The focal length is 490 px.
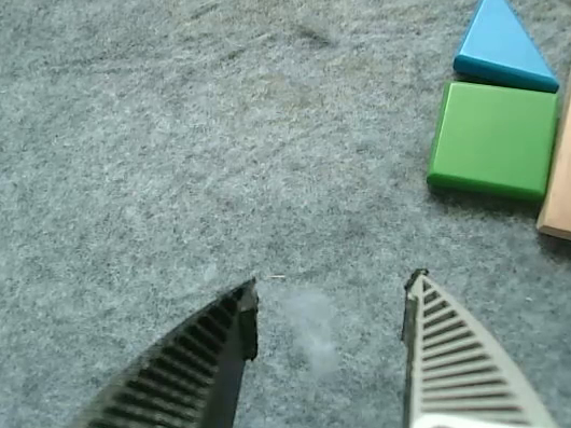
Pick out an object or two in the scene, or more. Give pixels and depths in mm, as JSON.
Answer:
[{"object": "green square", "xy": [493, 138], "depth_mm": 155}, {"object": "blue triangle", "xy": [500, 42], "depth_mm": 164}]

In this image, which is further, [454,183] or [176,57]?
[176,57]

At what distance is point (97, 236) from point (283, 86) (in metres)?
0.091

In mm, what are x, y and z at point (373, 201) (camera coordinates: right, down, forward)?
(30, -4, 167)

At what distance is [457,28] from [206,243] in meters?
0.119

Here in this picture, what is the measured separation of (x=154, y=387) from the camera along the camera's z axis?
3.49 inches

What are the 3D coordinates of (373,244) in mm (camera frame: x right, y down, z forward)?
(29, 10, 163)

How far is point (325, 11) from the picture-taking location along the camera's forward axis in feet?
0.631

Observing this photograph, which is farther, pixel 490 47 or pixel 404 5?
pixel 404 5

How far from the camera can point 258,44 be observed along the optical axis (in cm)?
19.5

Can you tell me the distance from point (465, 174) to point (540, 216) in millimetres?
25

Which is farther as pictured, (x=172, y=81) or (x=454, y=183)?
(x=172, y=81)

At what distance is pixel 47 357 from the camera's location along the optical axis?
176 millimetres

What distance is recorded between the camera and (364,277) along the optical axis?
16.1cm

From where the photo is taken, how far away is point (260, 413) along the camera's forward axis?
157mm

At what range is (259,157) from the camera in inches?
7.08

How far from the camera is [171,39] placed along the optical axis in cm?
20.5

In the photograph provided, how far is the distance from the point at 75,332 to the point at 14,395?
0.032 metres
